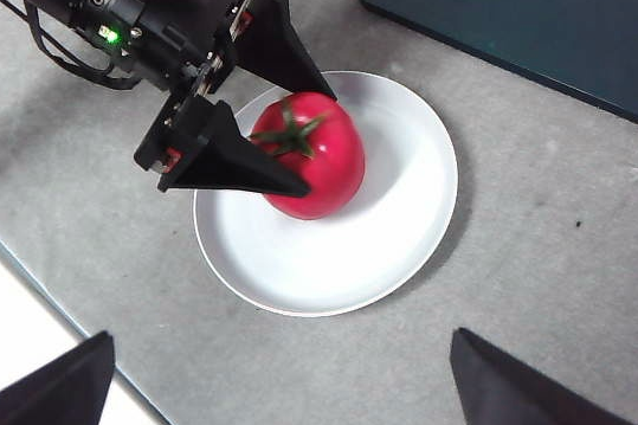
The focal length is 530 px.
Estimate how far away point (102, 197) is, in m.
0.448
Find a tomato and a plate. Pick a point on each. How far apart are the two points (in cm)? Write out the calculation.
Tomato: at (305, 130), depth: about 31.8 cm
Plate: at (335, 264), depth: about 35.7 cm
Gap across the image: about 8.6 cm
Depth gap = 35.7 - 31.8 = 3.9 cm
Distance = sqrt(gap across the image^2 + depth gap^2) = sqrt(8.6^2 + 3.9^2) = 9.4 cm
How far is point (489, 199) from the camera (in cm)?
34.5
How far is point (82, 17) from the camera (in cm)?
26.7
